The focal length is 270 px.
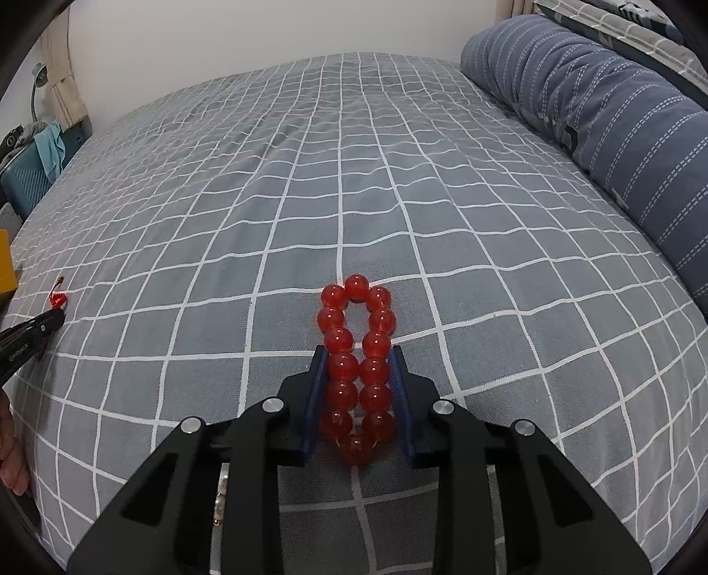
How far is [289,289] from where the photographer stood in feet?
0.499

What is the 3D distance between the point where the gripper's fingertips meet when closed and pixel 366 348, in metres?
0.018

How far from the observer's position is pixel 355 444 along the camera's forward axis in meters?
0.093

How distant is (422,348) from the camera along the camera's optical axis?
12.6cm

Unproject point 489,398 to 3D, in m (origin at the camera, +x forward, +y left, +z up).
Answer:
(0.107, -0.058, -0.050)

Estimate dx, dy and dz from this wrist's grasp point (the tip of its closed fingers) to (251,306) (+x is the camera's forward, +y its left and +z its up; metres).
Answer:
(0.015, 0.063, 0.026)

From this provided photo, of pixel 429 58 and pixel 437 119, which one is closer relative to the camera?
pixel 437 119

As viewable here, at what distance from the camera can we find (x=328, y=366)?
10.7cm

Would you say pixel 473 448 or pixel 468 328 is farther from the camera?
pixel 468 328

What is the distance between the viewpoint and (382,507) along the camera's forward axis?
3.17 inches

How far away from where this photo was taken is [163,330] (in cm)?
13.1

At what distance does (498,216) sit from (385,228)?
0.099 m

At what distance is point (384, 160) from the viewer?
10.60 inches

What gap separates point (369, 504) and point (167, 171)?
0.441 m

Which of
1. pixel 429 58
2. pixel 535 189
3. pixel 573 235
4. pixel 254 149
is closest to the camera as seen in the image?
pixel 573 235

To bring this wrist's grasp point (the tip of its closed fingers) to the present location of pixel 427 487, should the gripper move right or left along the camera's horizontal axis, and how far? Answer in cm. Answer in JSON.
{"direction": "right", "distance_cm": 2.5}

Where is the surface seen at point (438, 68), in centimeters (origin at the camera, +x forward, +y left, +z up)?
(57.1, -22.3, 63.1)

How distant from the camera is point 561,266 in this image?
158 millimetres

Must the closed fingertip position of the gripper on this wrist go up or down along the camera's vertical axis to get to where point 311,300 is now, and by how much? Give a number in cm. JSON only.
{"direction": "up", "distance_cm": 3.0}

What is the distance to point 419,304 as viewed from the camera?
14.4 cm

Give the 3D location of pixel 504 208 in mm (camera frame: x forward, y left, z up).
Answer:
(207, -124, 69)

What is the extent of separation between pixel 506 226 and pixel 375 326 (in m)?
0.142

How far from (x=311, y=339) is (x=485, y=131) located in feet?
1.400

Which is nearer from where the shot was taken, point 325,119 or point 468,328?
point 468,328

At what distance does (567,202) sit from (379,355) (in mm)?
273

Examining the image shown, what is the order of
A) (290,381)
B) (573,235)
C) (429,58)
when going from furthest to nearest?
(429,58), (573,235), (290,381)

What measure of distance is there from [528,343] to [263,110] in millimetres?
574
